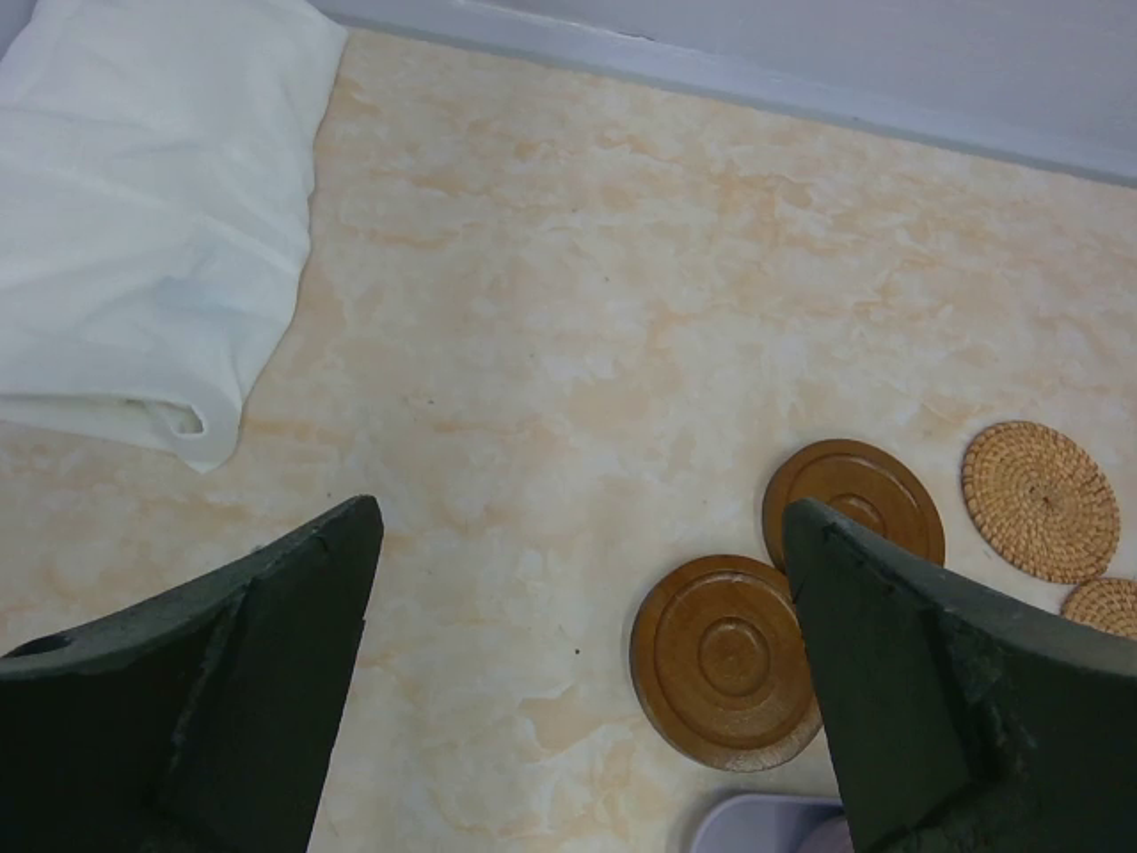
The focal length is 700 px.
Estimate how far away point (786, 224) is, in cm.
50.2
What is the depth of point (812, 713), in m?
0.360
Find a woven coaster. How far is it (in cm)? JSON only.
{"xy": [1040, 498], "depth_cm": 43.7}
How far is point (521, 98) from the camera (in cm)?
51.2
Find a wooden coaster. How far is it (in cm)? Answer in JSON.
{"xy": [720, 670], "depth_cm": 36.1}
